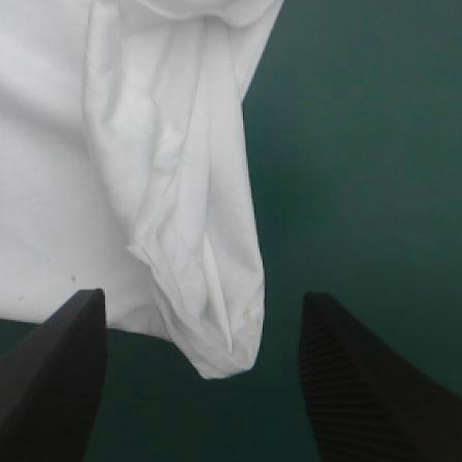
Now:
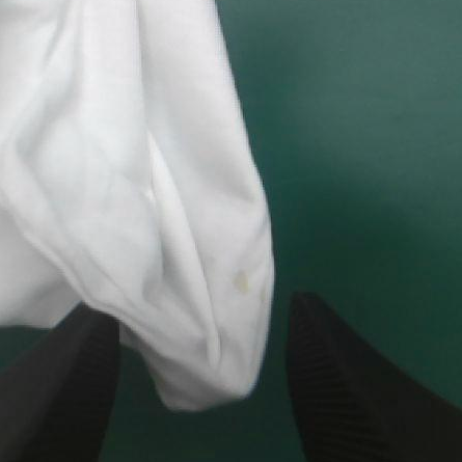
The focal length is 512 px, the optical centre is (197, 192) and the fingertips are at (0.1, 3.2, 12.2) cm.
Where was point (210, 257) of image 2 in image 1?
[231, 300]
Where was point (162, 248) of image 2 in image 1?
[207, 294]
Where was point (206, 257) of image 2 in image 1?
[228, 300]
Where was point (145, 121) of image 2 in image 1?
[204, 226]
